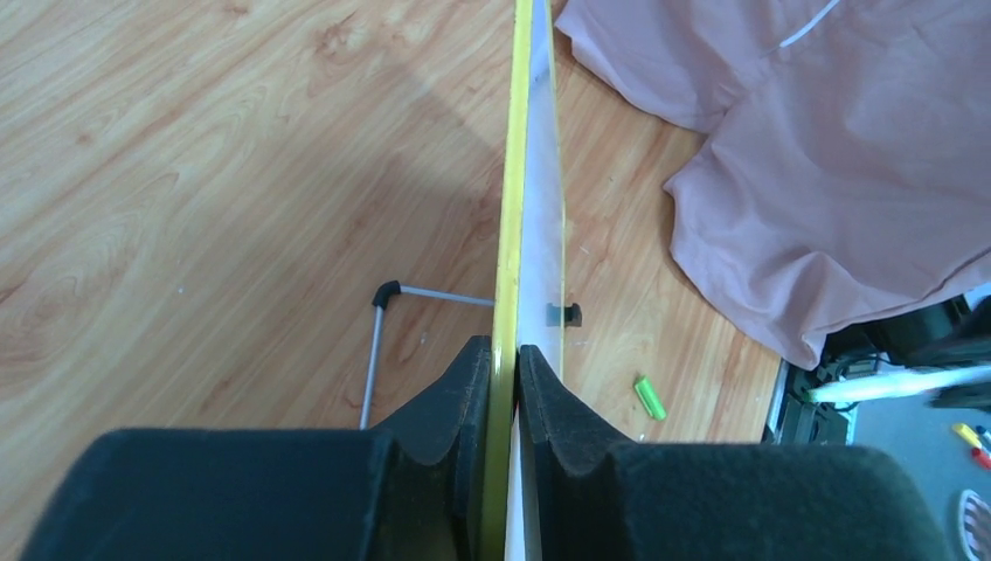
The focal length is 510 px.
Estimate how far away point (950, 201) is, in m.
0.456
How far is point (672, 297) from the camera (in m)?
0.512
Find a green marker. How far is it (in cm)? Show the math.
Pixel: (645, 390)
Edge pixels: (637, 378), (661, 419)
Apparent span = sqrt((661 - 637)^2 + (419 - 378)^2) = 48 px
Real span ≈ 4.4 cm
Distance from the camera = focal length * real span / apparent span = 510 * 4.4 / 48 = 46.8 cm
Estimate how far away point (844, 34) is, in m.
0.439
